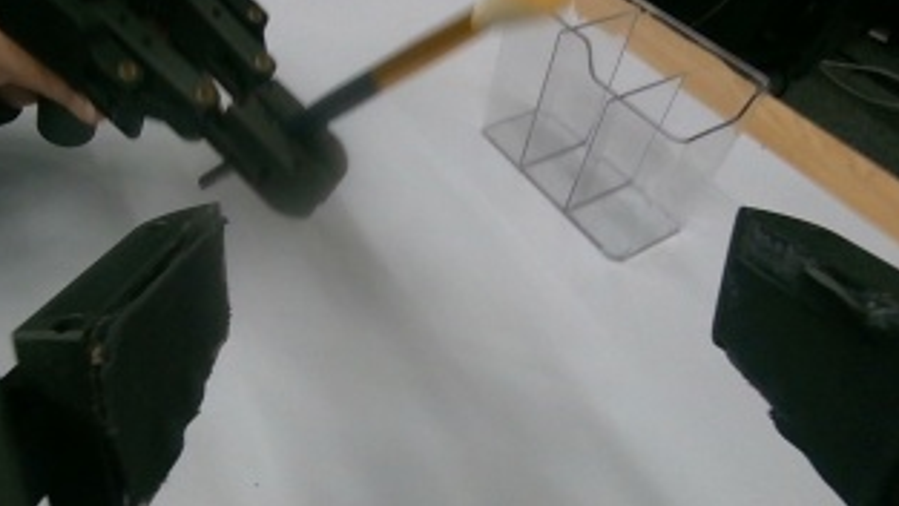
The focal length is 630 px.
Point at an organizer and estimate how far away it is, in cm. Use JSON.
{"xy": [618, 102], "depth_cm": 29.6}
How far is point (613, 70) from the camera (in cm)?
34.5
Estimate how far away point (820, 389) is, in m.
0.073
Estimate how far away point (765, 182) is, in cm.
39.7
